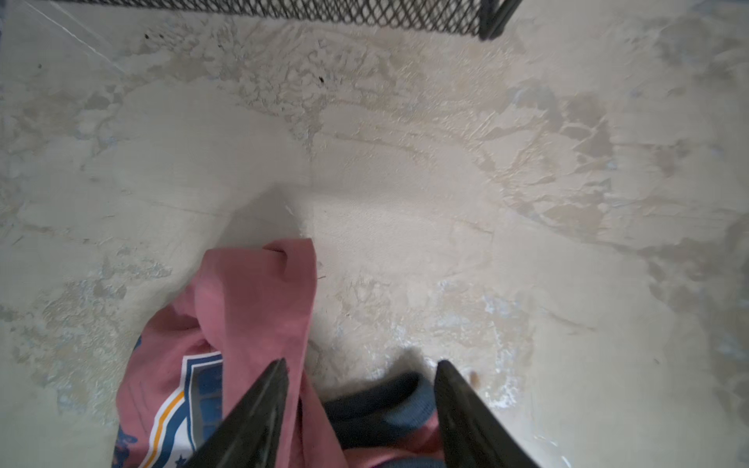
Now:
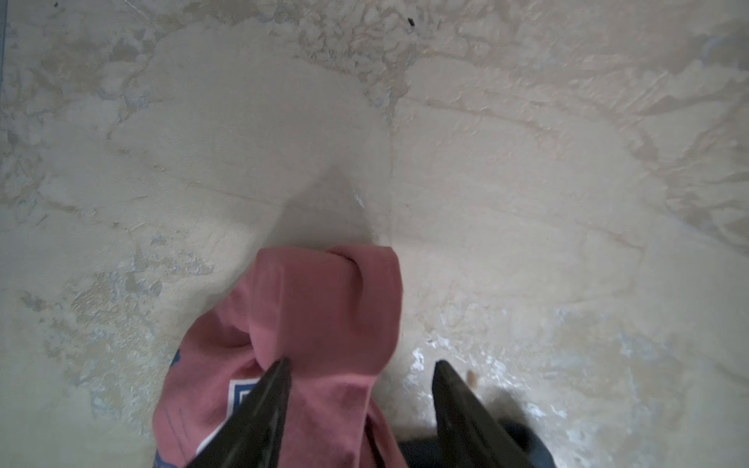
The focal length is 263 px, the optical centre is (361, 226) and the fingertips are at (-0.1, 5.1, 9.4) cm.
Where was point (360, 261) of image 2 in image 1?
[287, 251]
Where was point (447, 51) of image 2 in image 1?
[348, 99]
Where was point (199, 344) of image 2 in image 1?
[157, 329]
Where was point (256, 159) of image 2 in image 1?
[207, 182]
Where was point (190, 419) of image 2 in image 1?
[148, 389]
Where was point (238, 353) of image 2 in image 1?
[189, 333]
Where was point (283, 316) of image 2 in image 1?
[226, 301]
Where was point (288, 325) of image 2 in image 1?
[231, 307]
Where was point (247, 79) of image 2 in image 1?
[199, 121]
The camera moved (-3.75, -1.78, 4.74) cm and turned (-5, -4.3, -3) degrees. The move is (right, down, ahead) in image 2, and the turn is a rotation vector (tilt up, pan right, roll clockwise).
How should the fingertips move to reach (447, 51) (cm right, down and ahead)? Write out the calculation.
Match in image 1: (348, 99)
Lens distortion: small
With the camera's turn undone = (348, 99) rotated by (5, 4.3, 3) degrees = (375, 69)
Disparity in x = 375 − 447 = -72 px
Pixels from centre = 375 − 361 = 14 px
Depth = (focal length × move right − pixels from centre × move ahead) / disparity = (263 × (-3.75) − 14 × 4.74) / (-72) = (-986.25 − 66.36) / (-72) = -1052.61 / (-72) = 14.6 cm
Right of the camera ≈ 4.8 cm
Down from the camera ≈ -9.1 cm
From the fingertips = (right, down, depth) − fingertips = (4.8, -9.1, 14.6) − (-0.1, 5.1, 9.4) = (4.9, -14.2, 5.2) cm
Between the fingers? no
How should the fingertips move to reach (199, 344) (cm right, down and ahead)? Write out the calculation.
Match in image 1: (157, 329)
Lens distortion: small
With the camera's turn undone = (157, 329) rotated by (5, 4.3, 3) degrees = (188, 289)
Disparity in y = 289 − 344 = -55 px
Pixels from centre = 289 − 226 = 63 px
Depth = (focal length × move down − pixels from centre × move ahead) / disparity = (263 × (-1.78) − 63 × 4.74) / (-55) = (-468.14 − 298.62) / (-55) = -766.76 / (-55) = 13.9 cm
Right of the camera ≈ -8.5 cm
Down from the camera ≈ 5.8 cm
From the fingertips = (right, down, depth) − fingertips = (-8.5, 5.8, 13.9) − (-0.1, 5.1, 9.4) = (-8.4, 0.7, 4.5) cm
Between the fingers? no
